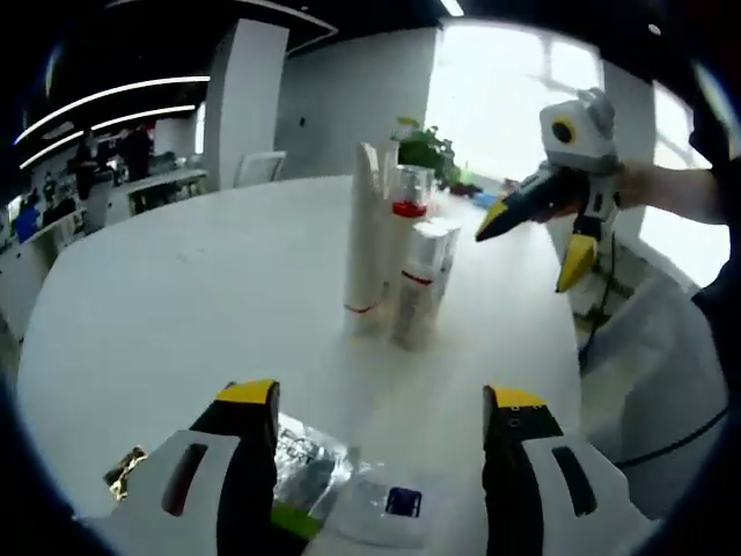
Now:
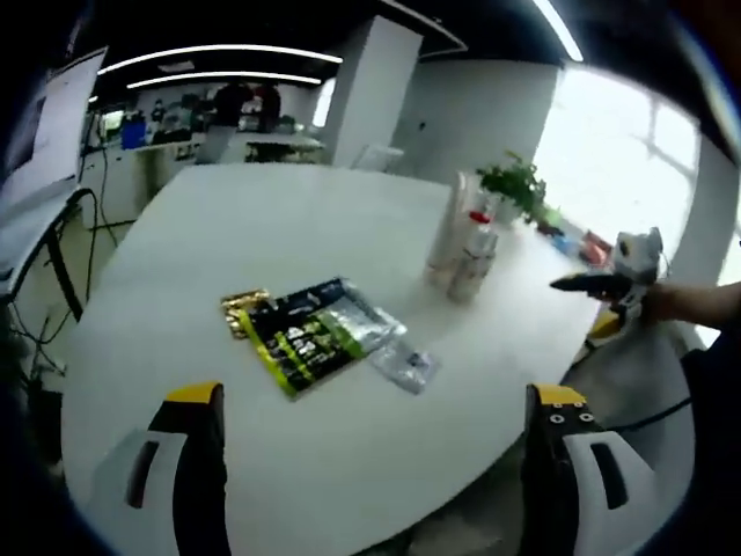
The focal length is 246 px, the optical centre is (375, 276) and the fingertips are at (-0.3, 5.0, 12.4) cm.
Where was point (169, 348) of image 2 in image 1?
out of view
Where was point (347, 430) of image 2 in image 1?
out of view
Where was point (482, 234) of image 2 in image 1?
[425, 240]
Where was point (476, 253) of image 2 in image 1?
[425, 274]
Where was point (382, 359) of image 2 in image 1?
[349, 521]
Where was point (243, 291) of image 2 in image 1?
[128, 449]
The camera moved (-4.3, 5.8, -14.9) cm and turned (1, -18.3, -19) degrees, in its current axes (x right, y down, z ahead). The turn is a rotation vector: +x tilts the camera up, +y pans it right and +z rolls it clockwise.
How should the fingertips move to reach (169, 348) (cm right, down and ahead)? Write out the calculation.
Match in image 1: out of view, so can't triangulate
Estimated depth ≈ 17.6 cm
Right of the camera ≈ -21.0 cm
Down from the camera ≈ 7.3 cm
Offset = (right, down, depth) - fingertips = (-21.0, 7.3, 17.6) - (-0.3, 5.0, 12.4) = (-20.7, 2.3, 5.2) cm
Between the fingers? no
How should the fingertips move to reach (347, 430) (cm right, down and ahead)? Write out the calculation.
Match in image 1: out of view, so can't triangulate
Estimated depth ≈ 17.5 cm
Right of the camera ≈ -2.3 cm
Down from the camera ≈ 12.8 cm
Offset = (right, down, depth) - fingertips = (-2.3, 12.8, 17.5) - (-0.3, 5.0, 12.4) = (-2.0, 7.8, 5.1) cm
Between the fingers? no
